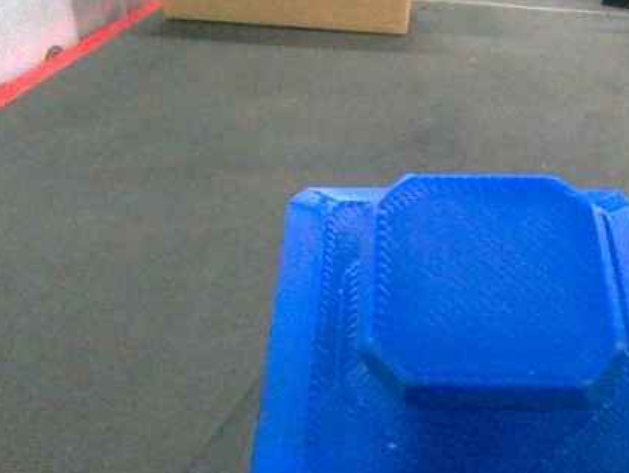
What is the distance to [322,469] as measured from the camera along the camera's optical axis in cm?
6.1

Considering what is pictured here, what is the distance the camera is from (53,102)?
0.83 m

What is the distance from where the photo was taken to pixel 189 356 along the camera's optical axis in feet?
1.37

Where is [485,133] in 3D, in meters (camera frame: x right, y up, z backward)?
(0.213, 0.130, -0.749)

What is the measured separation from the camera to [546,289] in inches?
2.49

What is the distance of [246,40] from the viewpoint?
1092 millimetres

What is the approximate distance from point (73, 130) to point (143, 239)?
0.28m

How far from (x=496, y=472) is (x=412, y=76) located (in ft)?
3.02

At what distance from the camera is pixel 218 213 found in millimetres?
580

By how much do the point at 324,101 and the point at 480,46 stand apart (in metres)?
0.41

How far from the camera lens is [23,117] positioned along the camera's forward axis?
78.5cm

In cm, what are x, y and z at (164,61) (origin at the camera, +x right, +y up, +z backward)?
(-22.8, 27.0, -98.1)

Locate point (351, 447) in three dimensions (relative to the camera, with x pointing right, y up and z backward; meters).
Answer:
(0.004, -0.021, -0.062)

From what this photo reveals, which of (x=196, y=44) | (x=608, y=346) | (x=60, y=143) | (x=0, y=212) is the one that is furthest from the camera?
(x=196, y=44)

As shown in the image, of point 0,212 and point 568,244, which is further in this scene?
point 0,212

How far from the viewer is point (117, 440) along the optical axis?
0.36 meters

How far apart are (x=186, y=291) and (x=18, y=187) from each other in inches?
10.04

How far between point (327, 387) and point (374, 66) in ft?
3.14

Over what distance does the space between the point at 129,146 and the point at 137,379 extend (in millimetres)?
373

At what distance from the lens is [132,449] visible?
0.36m

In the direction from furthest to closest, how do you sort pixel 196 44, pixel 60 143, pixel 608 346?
pixel 196 44 > pixel 60 143 > pixel 608 346

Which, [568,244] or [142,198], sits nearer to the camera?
[568,244]

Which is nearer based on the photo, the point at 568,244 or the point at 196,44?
the point at 568,244
